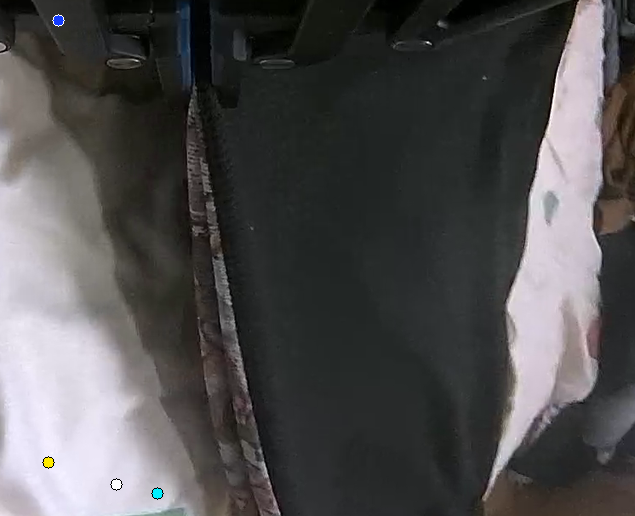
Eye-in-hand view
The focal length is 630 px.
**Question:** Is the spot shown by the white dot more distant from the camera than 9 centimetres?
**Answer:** Yes

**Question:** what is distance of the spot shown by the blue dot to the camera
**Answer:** Approx. 8 centimetres

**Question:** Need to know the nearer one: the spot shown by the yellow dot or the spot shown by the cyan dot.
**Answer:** The spot shown by the yellow dot

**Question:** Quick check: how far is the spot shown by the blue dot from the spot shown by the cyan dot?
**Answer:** Approx. 20 centimetres

